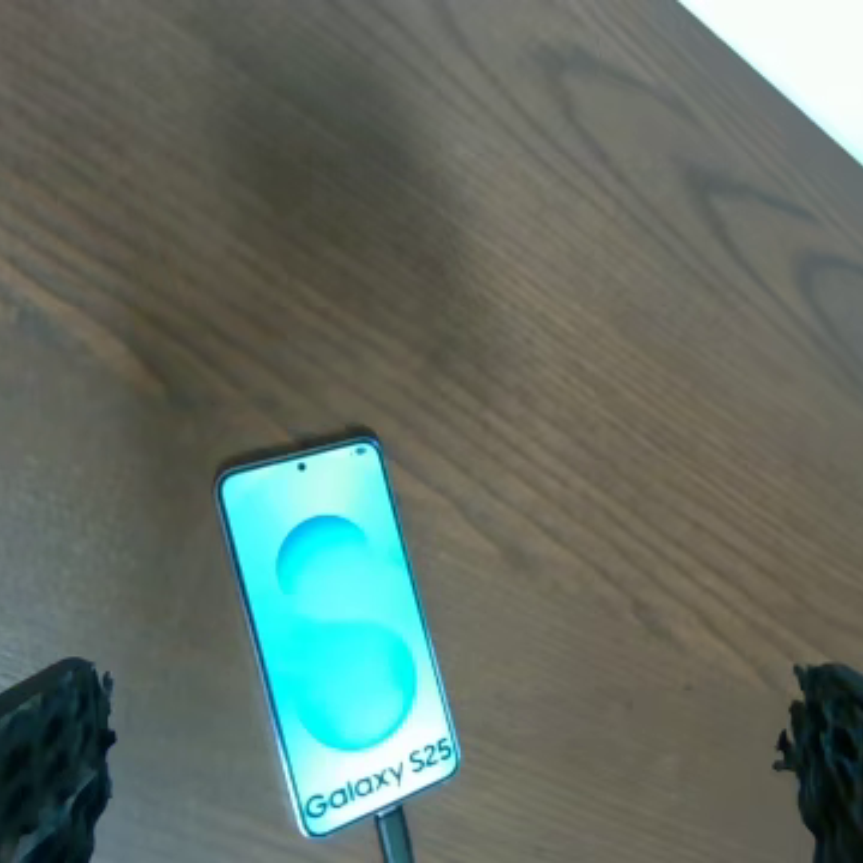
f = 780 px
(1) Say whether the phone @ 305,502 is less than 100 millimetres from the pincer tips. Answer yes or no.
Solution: no
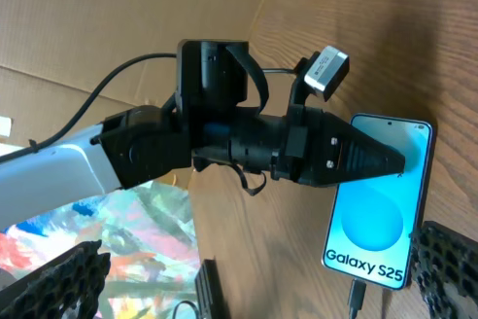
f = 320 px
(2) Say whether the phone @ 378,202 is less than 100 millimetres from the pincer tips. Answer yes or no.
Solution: no
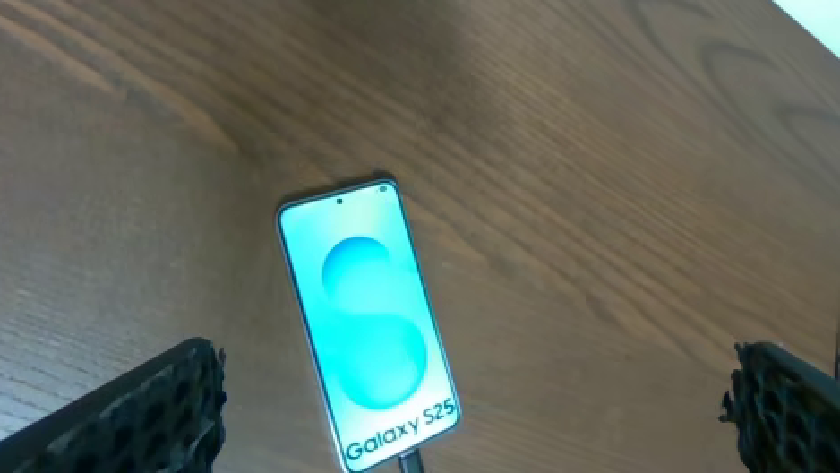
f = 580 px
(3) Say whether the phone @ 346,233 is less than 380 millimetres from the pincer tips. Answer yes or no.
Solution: yes
